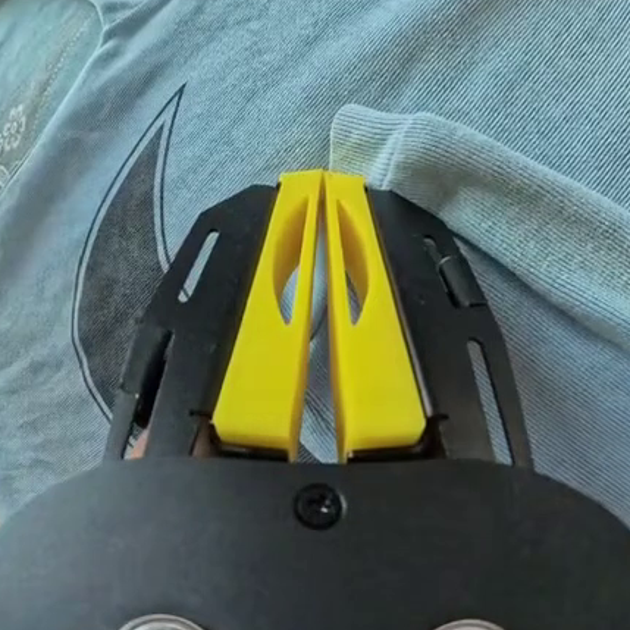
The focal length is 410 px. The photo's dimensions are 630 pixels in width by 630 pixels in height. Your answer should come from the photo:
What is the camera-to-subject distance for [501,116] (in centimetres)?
18.8

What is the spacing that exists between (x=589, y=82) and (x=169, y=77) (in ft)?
0.891

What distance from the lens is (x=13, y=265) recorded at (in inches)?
12.96

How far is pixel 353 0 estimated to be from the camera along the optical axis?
20.2 cm

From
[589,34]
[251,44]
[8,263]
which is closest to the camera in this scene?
[589,34]

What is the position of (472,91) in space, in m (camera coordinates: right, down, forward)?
(0.088, -0.117, 0.191)

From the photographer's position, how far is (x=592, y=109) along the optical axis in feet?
0.558

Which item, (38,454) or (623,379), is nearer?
(623,379)

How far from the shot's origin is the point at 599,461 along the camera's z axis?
194 millimetres

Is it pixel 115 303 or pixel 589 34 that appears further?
pixel 115 303

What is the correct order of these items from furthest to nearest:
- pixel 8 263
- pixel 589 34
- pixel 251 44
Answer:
pixel 8 263 > pixel 251 44 > pixel 589 34

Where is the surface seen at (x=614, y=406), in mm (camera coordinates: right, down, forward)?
(156, 59, 189)

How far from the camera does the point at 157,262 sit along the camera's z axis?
0.833 ft

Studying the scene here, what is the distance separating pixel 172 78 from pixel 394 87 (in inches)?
6.17

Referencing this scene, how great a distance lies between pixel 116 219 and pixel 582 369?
0.303 metres

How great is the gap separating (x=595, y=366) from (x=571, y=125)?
128mm

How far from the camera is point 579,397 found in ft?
0.638

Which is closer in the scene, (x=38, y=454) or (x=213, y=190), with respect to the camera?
(x=213, y=190)

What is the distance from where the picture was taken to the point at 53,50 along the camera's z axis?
32.4 cm

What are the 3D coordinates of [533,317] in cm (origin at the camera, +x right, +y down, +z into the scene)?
(11.2, 0.7, 19.8)

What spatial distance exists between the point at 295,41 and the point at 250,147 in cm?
7.5

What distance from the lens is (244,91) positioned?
22.9 centimetres

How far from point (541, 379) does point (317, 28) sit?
243mm
